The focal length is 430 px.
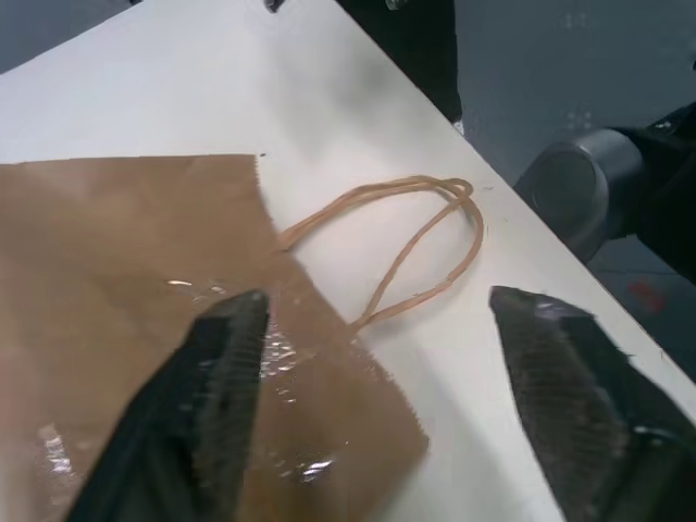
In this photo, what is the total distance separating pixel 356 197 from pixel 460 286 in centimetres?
8.0

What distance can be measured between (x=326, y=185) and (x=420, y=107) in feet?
0.259

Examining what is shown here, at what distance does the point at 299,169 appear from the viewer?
0.270m

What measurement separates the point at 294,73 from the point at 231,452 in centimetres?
31.5

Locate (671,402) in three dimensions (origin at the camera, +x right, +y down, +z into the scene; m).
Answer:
(0.047, 0.020, 0.062)

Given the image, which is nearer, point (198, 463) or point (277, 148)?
point (198, 463)

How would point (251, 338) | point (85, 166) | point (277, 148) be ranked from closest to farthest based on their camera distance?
1. point (251, 338)
2. point (85, 166)
3. point (277, 148)

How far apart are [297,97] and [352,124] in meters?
0.062

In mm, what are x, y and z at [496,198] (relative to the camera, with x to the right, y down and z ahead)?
(74, -32, 214)

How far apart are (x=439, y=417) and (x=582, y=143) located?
0.293 m

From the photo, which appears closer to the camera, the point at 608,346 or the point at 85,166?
the point at 608,346

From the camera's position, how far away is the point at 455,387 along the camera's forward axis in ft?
0.562

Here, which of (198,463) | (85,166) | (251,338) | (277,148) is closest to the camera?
(198,463)

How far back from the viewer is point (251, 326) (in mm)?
90

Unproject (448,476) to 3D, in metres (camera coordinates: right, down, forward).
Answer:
(0.037, 0.077, 0.154)

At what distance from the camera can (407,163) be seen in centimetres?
24.4

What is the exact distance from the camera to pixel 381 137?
10.37 inches

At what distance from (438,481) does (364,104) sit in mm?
228

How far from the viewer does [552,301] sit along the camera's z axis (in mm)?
83

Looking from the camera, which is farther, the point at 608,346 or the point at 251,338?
the point at 251,338

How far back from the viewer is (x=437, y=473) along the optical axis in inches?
6.11

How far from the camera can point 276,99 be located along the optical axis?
0.321m

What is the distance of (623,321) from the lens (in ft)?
0.552
